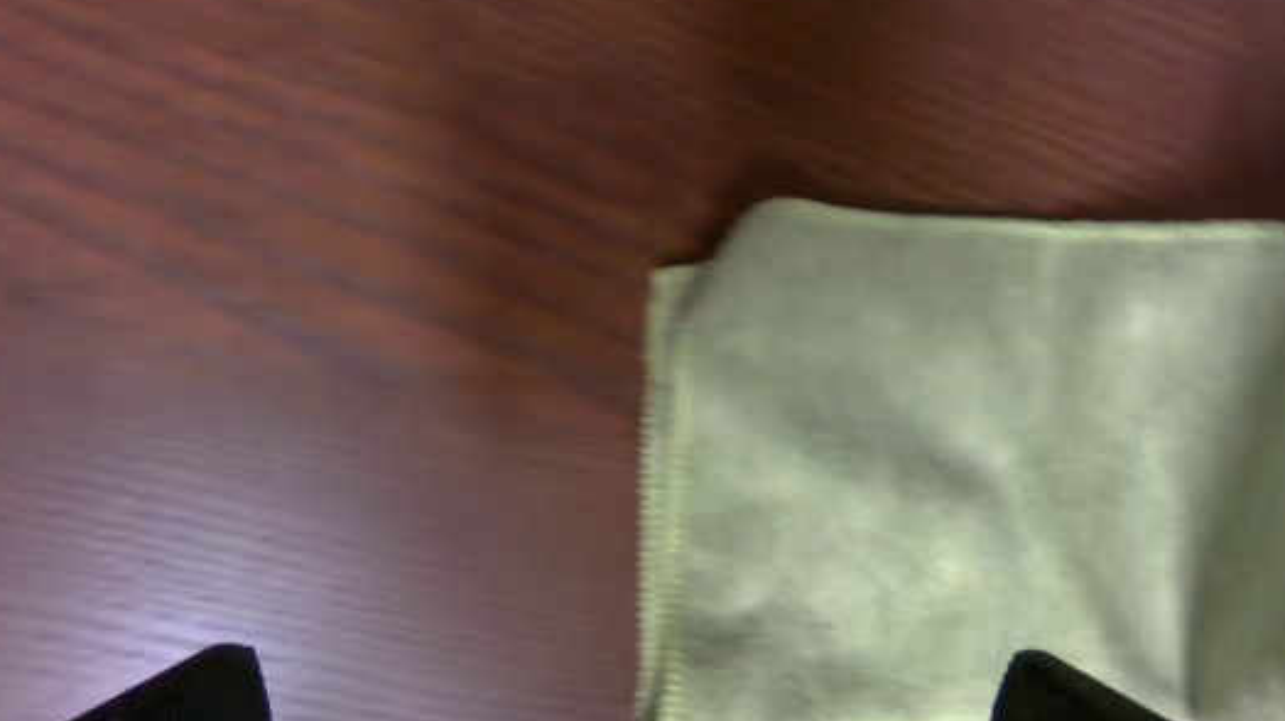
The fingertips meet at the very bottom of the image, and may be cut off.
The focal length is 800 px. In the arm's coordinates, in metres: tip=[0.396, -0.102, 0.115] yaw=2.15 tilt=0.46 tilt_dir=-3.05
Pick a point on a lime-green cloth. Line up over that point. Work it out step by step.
Lime-green cloth: at (1021, 437)
Going straight down, the gripper lands at: (511, 506)
Offset right in the picture ≈ 0.154 m
Offset up in the picture ≈ 0.018 m
Picture right, in the arm's axes = (cos(yaw), sin(yaw)) = (cos(2.15), sin(2.15)) = (-0.547, 0.837)
Picture up, in the arm's axes = (-sin(yaw), cos(yaw)) = (-0.837, -0.547)
Move = offset right * picture right + offset up * picture up = 0.154 * (-0.547, 0.837) + 0.018 * (-0.837, -0.547) = (-0.099, 0.119) m
Target = tip + move = (0.396, -0.102) + (-0.099, 0.119) = (0.297, 0.017) m
Length of the move = sqrt((-0.099)^2 + 0.119^2) = 0.155 m
Lined up before moving (within 0.02 m)? 0.155 >= 0.02, so no
